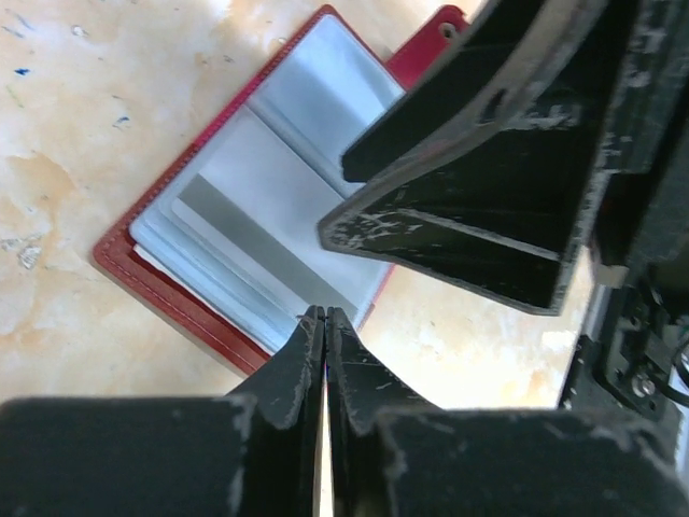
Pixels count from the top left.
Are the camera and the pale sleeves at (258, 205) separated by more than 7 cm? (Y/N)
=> Y
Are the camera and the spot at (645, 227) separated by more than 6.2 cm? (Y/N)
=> Y
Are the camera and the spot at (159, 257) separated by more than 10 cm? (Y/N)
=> Y
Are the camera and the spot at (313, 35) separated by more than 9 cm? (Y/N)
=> Y
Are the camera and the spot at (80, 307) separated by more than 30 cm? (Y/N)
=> N
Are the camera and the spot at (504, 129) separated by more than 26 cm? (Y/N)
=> N
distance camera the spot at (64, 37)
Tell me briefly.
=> About 16.2 cm.
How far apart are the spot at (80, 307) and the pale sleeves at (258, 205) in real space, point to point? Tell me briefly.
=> Roughly 7.4 cm in a straight line.
